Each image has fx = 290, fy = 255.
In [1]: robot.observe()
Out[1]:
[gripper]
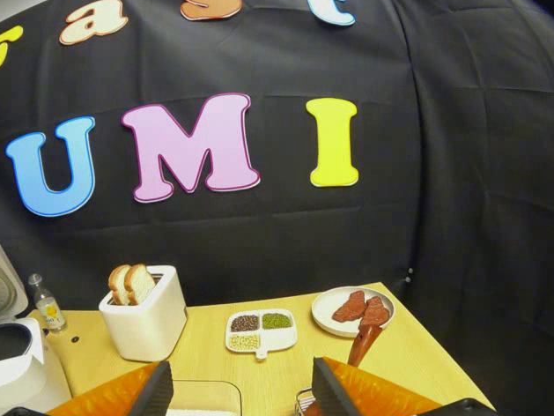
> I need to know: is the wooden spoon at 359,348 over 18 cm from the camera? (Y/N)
Y
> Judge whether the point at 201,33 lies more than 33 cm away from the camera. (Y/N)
Y
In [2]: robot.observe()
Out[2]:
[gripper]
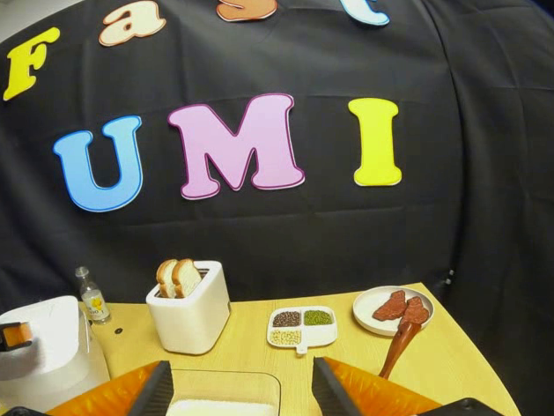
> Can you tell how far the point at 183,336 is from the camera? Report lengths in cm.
50.0 cm
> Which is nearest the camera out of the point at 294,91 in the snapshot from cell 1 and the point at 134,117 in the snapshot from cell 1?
the point at 134,117 in the snapshot from cell 1
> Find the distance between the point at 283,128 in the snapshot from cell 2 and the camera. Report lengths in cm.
78.8 cm
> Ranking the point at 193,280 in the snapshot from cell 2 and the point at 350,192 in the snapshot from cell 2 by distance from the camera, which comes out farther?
the point at 350,192 in the snapshot from cell 2
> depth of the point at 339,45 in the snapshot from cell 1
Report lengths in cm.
79.4 cm
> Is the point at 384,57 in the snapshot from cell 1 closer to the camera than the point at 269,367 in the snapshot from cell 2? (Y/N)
N
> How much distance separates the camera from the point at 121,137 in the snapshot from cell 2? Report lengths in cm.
73.6 cm
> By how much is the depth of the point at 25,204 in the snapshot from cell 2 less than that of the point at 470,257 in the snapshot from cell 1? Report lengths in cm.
13.0 cm
